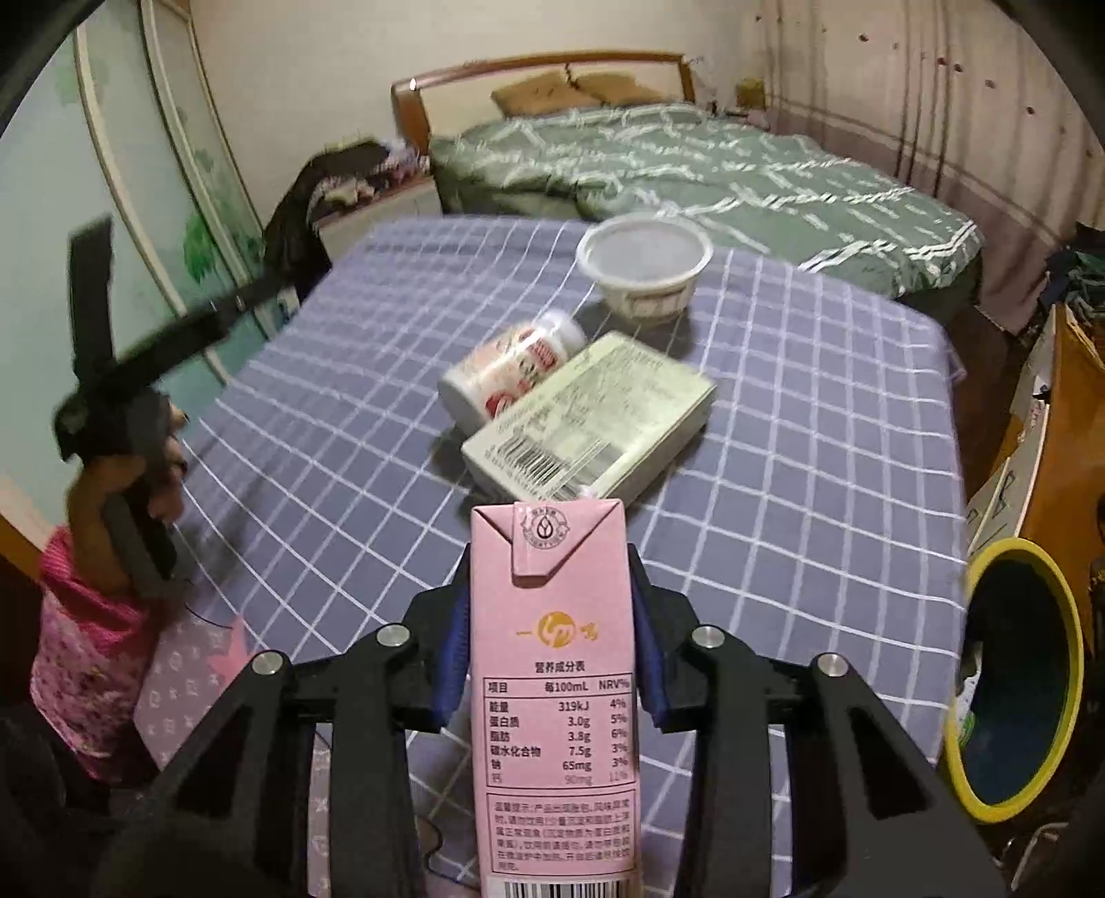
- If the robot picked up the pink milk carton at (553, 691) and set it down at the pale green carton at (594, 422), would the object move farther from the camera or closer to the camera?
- Farther
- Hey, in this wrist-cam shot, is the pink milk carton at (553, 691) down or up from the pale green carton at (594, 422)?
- Down
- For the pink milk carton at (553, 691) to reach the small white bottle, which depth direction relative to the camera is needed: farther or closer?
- Farther
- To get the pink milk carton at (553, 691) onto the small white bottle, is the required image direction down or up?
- Up
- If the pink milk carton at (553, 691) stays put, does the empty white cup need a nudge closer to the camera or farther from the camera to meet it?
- Closer
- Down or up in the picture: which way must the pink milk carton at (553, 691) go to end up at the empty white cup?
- Up
